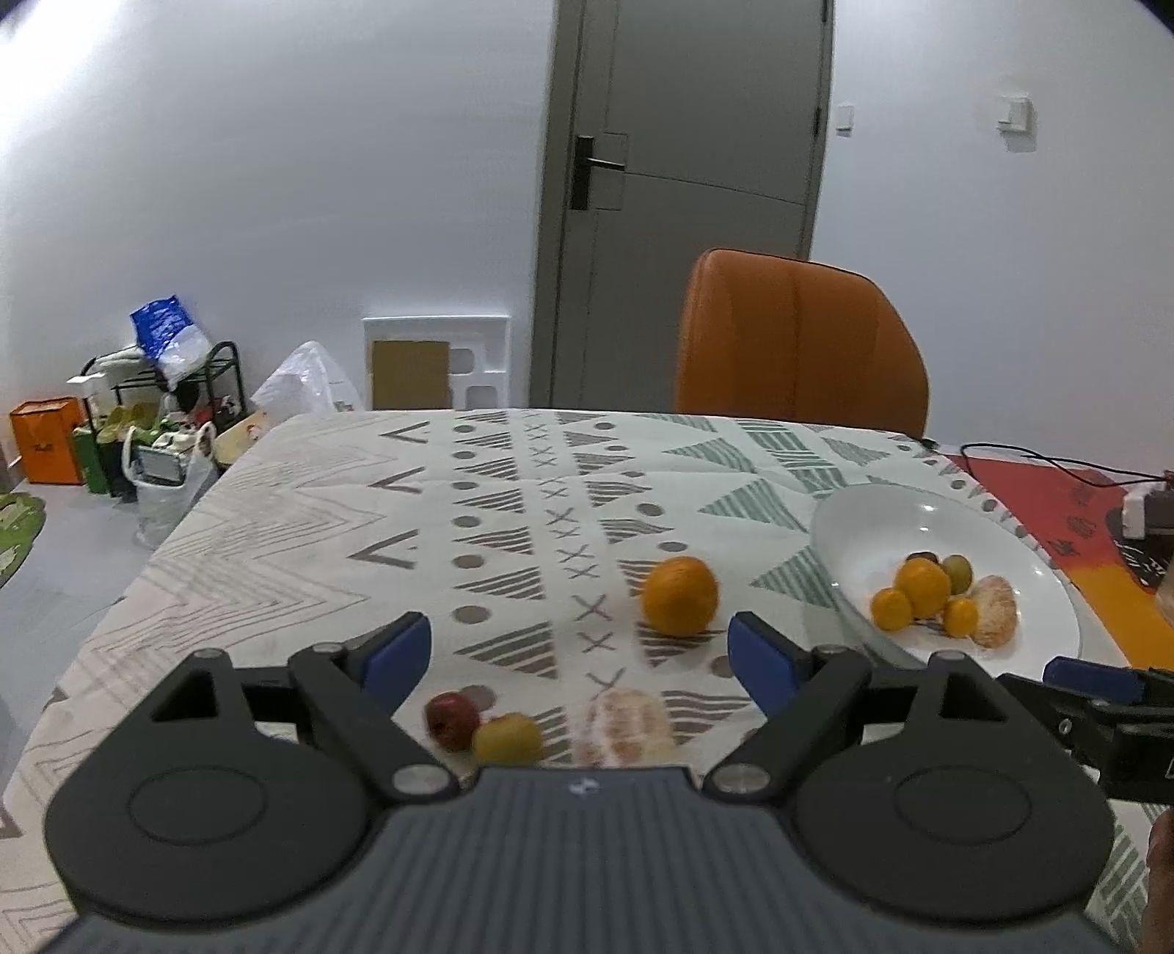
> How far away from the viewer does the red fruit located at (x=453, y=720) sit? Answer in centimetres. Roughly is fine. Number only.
20
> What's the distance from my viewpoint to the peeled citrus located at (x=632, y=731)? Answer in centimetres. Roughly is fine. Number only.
21
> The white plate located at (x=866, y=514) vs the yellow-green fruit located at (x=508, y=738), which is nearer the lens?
yellow-green fruit
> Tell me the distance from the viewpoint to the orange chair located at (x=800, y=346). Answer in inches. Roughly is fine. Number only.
31
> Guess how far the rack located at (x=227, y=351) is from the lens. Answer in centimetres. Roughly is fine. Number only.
147
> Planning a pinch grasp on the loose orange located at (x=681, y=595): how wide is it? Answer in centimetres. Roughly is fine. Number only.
4
